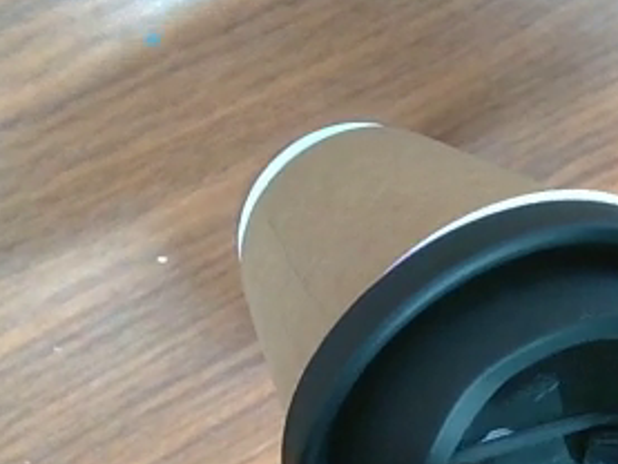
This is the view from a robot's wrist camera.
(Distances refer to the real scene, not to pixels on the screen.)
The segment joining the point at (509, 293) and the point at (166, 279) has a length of 11cm.
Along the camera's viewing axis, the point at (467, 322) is 13cm out.
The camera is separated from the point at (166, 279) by 23cm.
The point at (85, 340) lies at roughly 23cm from the camera.
